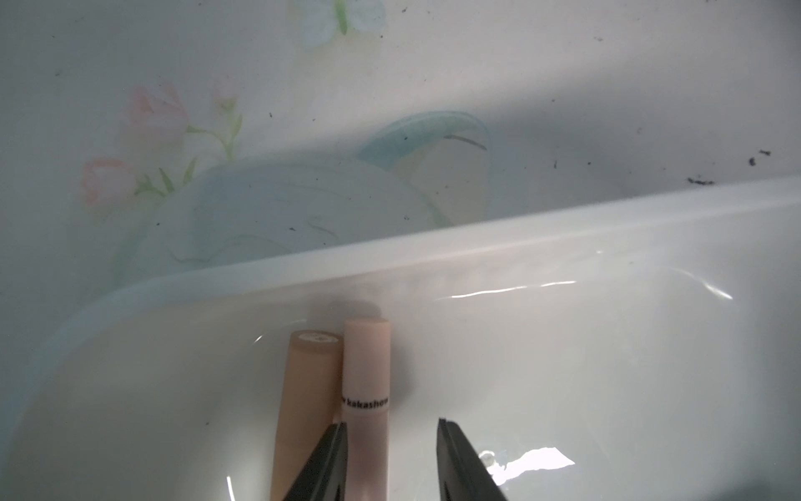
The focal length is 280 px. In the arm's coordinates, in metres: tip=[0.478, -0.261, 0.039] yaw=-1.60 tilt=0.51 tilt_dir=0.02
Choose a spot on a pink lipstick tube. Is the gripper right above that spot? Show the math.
Pink lipstick tube: at (366, 372)
Going straight down, the gripper lands at: (392, 412)
Offset right in the picture ≈ -0.009 m
Offset up in the picture ≈ 0.015 m
Picture right, in the arm's axes = (cos(yaw), sin(yaw)) = (cos(-1.60), sin(-1.60)) = (-0.029, -1.000)
Picture up, in the arm's axes = (-sin(yaw), cos(yaw)) = (1.000, -0.029)
Move = offset right · picture right + offset up · picture up = -0.009 · (-0.029, -1.000) + 0.015 · (1.000, -0.029) = (0.015, 0.009) m
Target = tip + move = (0.478, -0.261) + (0.015, 0.009) = (0.493, -0.252) m
Distance to move = √(0.015² + 0.009²) = 0.017 m
Lined up (within 0.02 m)? 0.017 < 0.02, so yes
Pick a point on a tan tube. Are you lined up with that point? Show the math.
Tan tube: at (310, 391)
Going straight down, the gripper lands at: (392, 412)
Offset right in the picture ≈ -0.030 m
Offset up in the picture ≈ 0.008 m
Picture right, in the arm's axes = (cos(yaw), sin(yaw)) = (cos(-1.60), sin(-1.60)) = (-0.029, -1.000)
Picture up, in the arm's axes = (-sin(yaw), cos(yaw)) = (1.000, -0.029)
Move = offset right · picture right + offset up · picture up = -0.030 · (-0.029, -1.000) + 0.008 · (1.000, -0.029) = (0.009, 0.030) m
Target = tip + move = (0.478, -0.261) + (0.009, 0.030) = (0.487, -0.231) m
Distance to move = √(0.009² + 0.030²) = 0.031 m
Lined up (within 0.02 m)? 0.031 ≥ 0.02, so no
